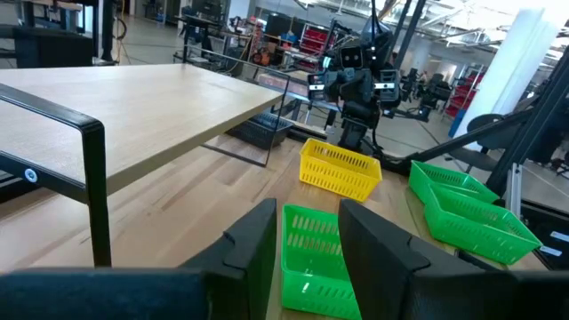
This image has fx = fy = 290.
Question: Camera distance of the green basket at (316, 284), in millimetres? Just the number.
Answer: 250

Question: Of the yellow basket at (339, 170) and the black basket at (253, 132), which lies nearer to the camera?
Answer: yellow basket

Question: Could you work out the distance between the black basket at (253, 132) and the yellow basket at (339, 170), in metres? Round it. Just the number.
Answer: 0.23

